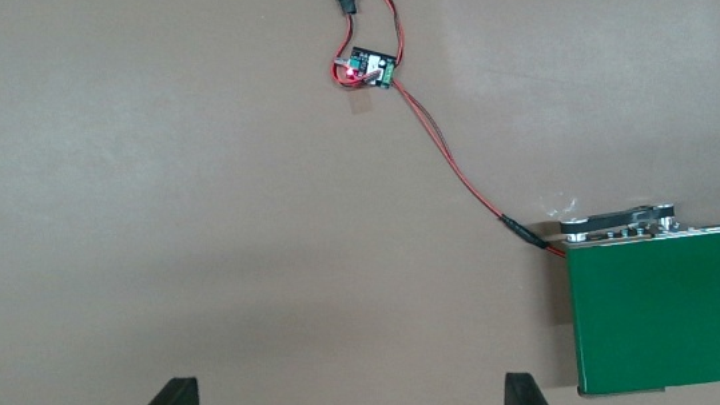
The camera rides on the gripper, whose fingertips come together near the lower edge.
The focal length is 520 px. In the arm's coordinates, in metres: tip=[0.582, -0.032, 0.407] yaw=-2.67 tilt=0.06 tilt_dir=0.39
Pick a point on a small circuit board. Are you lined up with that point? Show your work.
Small circuit board: pixel (370, 64)
Going straight down, the gripper lands at: (400, 215)
Gap right in the image ≈ -0.030 m
Gap up in the image ≈ 0.167 m
Image right, in the arm's axes = (cos(yaw), sin(yaw)) = (cos(-2.67), sin(-2.67)) = (-0.891, -0.454)
Image up, in the arm's axes = (-sin(yaw), cos(yaw)) = (0.454, -0.891)
Move = gap right × image right + gap up × image up = -0.030 × (-0.891, -0.454) + 0.167 × (0.454, -0.891) = (0.103, -0.135) m
New position = tip + move = (0.582, -0.032) + (0.103, -0.135) = (0.685, -0.167) m
Distance to move = √(0.103² + (-0.135)²) = 0.170 m
Lined up (within 0.02 m)? 0.170 ≥ 0.02, so no
